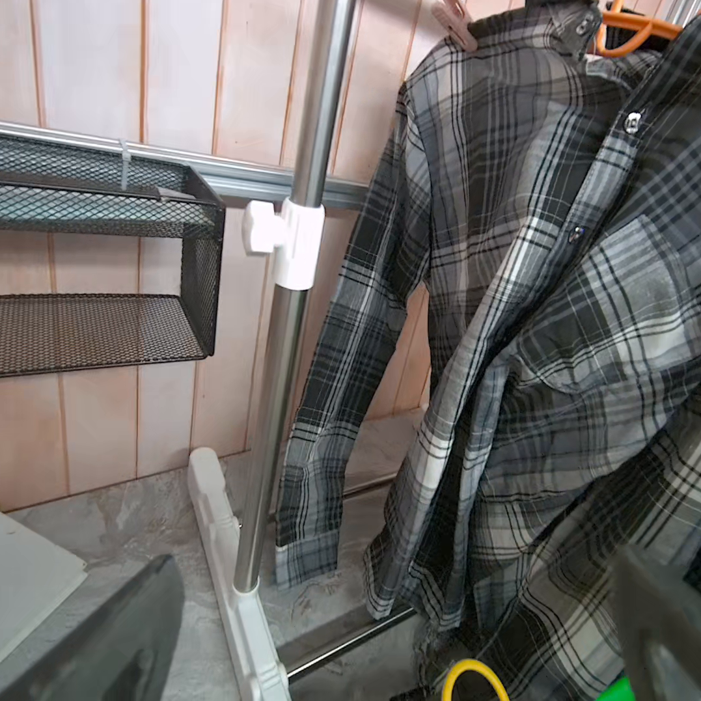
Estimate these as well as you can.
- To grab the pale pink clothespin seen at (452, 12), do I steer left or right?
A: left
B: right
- B
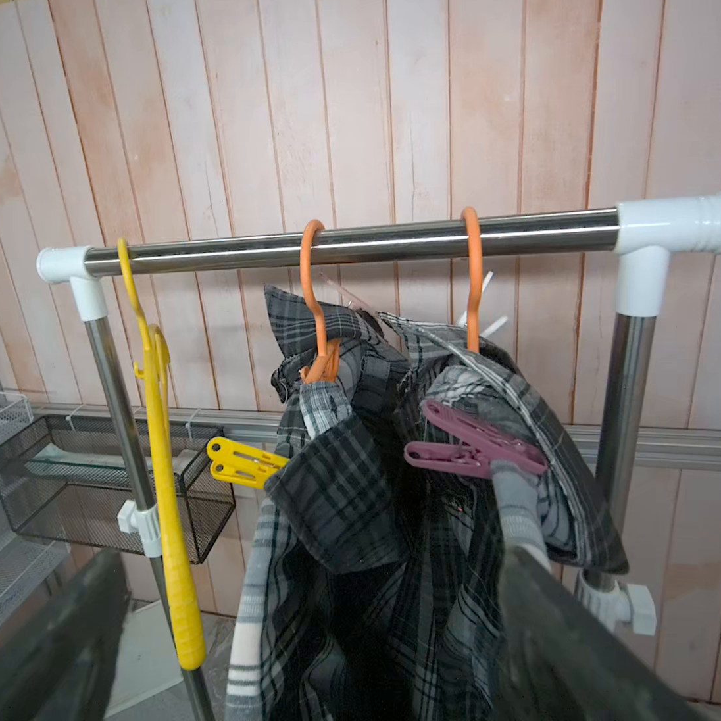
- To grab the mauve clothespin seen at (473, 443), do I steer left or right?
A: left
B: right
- B
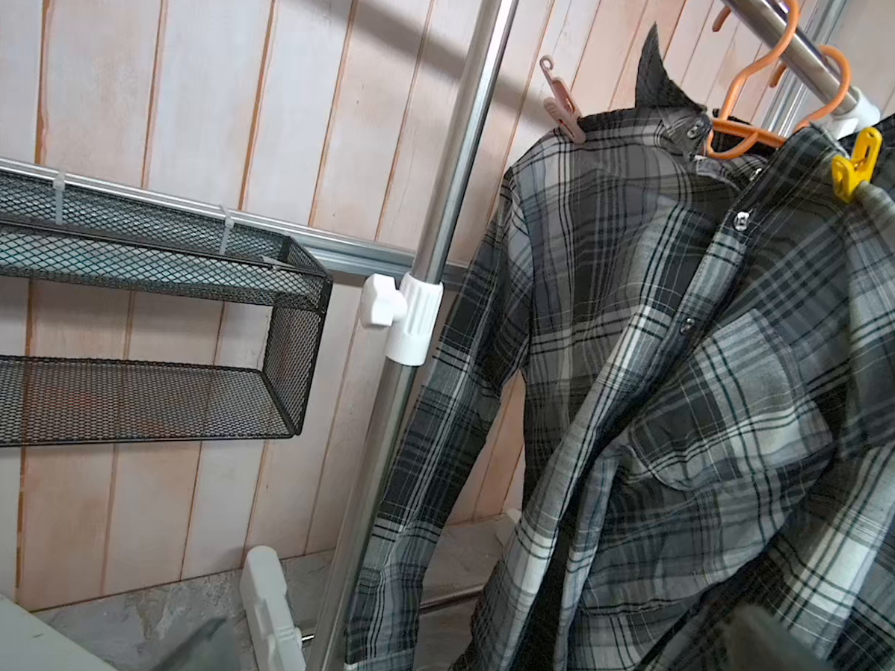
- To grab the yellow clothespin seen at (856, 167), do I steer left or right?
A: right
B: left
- A
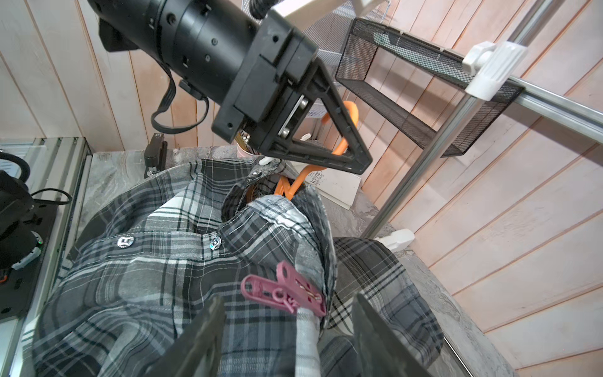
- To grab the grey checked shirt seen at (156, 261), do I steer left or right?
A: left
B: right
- A
